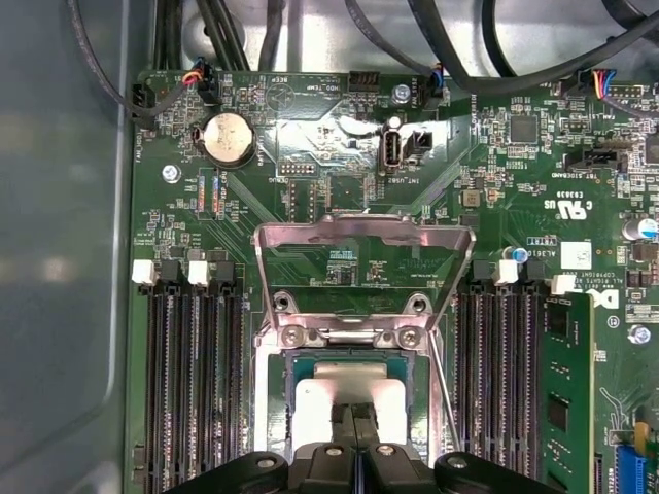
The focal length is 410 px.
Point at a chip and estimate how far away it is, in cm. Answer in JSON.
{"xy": [522, 124], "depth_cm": 17.2}
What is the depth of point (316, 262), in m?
0.168
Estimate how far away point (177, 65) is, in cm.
18.4
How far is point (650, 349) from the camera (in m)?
0.170
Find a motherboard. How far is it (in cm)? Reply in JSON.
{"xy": [513, 272], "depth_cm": 15.1}
